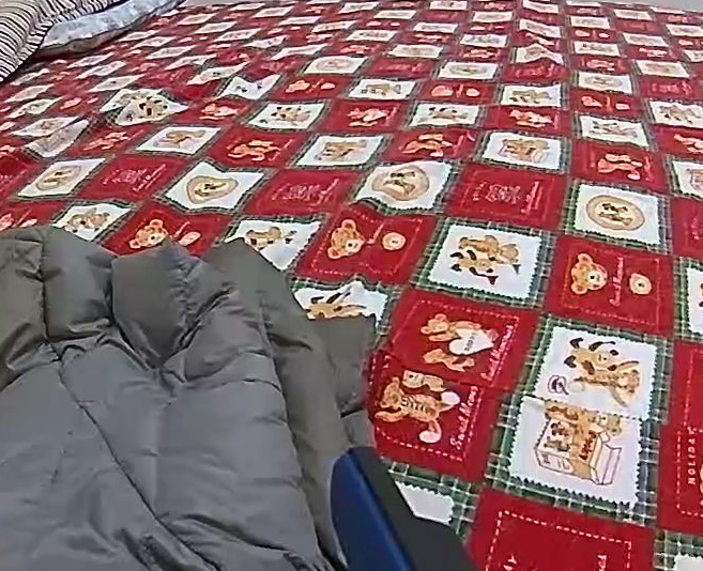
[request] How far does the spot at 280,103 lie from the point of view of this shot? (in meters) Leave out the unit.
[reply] 0.748
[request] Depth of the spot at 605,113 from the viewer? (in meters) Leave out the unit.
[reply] 0.668
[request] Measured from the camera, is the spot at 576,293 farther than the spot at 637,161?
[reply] no
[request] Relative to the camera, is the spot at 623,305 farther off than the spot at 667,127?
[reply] no
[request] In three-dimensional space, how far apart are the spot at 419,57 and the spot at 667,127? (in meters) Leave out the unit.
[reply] 0.376
